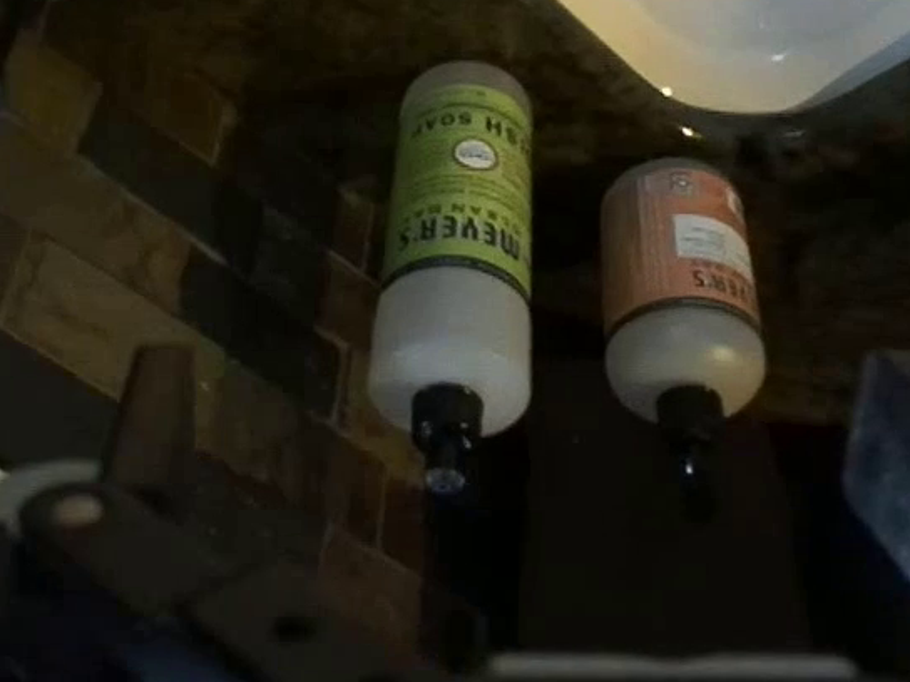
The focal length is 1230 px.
[request] Would a 8.7 cm slot accommodate the bottle at 452,311 widthwise?
A. Yes
B. No
[reply] A
[request] how far away is the bottle at 452,311 from the camera in this shot
A. 46 cm
B. 23 cm
[reply] A
